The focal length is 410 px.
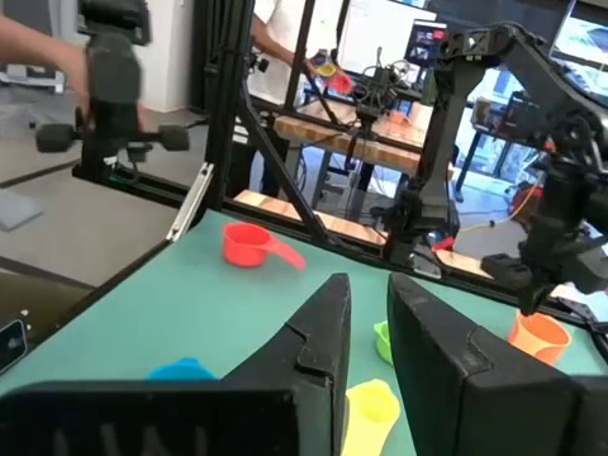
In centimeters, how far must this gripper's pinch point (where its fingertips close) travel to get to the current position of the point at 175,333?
44.9

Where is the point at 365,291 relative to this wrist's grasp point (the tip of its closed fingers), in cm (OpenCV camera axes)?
(8.5, 9.0, 58.2)

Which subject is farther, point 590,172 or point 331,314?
point 590,172

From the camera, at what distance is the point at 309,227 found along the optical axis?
2.564ft

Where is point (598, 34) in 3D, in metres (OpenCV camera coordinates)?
(2.755, -1.810, 3.574)

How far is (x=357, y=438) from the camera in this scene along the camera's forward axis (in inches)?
16.88

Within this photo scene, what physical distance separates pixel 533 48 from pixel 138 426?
62.6 centimetres

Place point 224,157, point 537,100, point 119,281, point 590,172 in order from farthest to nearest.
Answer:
point 224,157 > point 119,281 > point 537,100 > point 590,172

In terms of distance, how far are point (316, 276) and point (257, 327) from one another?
0.571 ft

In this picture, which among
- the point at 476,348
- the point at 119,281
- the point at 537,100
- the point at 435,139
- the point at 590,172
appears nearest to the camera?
the point at 476,348

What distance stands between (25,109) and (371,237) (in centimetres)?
377.5

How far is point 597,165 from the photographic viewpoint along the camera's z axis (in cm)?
42.3

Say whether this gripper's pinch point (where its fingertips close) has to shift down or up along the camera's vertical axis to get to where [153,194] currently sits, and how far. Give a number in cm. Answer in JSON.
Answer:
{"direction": "up", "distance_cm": 8.5}

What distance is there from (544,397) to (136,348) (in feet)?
1.632

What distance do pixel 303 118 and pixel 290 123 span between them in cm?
8.0

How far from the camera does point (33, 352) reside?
44.2cm

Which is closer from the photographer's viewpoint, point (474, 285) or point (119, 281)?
point (119, 281)

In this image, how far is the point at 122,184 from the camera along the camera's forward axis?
822 millimetres

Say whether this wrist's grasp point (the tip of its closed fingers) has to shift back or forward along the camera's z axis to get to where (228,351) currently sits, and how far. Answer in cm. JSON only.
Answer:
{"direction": "forward", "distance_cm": 38.7}

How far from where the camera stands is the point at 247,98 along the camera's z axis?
0.709m

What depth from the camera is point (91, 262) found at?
2034mm

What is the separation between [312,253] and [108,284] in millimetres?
342

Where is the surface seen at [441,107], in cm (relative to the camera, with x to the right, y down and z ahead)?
(22.3, -19.6, 64.7)

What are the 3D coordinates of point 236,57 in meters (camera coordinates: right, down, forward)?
(-0.108, -0.274, 0.668)

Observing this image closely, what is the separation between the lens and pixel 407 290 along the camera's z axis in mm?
90

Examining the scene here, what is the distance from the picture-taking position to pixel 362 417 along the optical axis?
1.489 ft

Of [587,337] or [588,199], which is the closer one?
[588,199]
